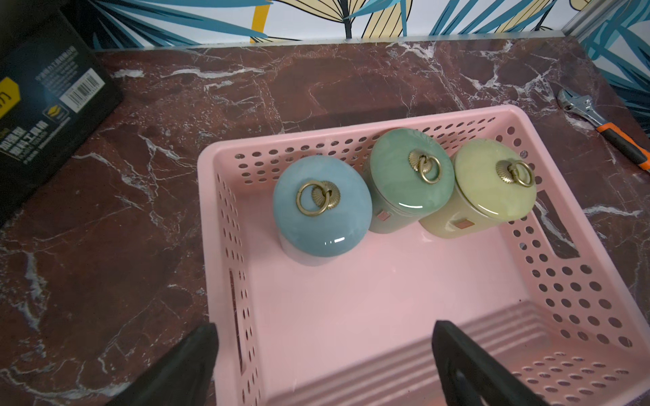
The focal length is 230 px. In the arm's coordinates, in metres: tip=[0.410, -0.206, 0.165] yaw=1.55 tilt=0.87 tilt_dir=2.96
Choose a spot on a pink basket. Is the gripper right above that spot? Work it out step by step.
Pink basket: pixel (326, 332)
Where the gripper would land: (298, 313)
Error right in the image: about 0.028 m
Error up in the image: about -0.015 m
Image right, in the arm's axes = (cos(yaw), sin(yaw)) = (cos(1.55), sin(1.55)) = (0.021, 1.000)
Image up, in the arm's axes = (-sin(yaw), cos(yaw)) = (-1.000, 0.021)
Move = error right * image right + error up * image up = 0.028 * (0.021, 1.000) + (-0.015) * (-1.000, 0.021) = (0.016, 0.028) m
Goal = tip + move = (0.410, -0.206) + (0.016, 0.028) = (0.426, -0.178) m
Length of the move = sqrt(0.016^2 + 0.028^2) = 0.032 m
Lined up (within 0.02 m)? 0.032 >= 0.02, so no
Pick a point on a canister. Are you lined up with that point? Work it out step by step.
Canister: pixel (495, 189)
Where the gripper would land: (298, 313)
Error right in the image: about 0.162 m
Error up in the image: about 0.096 m
Image right, in the arm's axes = (cos(yaw), sin(yaw)) = (cos(1.55), sin(1.55)) = (0.021, 1.000)
Image up, in the arm's axes = (-sin(yaw), cos(yaw)) = (-1.000, 0.021)
Move = error right * image right + error up * image up = 0.162 * (0.021, 1.000) + 0.096 * (-1.000, 0.021) = (-0.093, 0.164) m
Goal = tip + move = (0.410, -0.206) + (-0.093, 0.164) = (0.317, -0.042) m
Length of the move = sqrt((-0.093)^2 + 0.164^2) = 0.189 m
Lined up (within 0.02 m)? 0.189 >= 0.02, so no
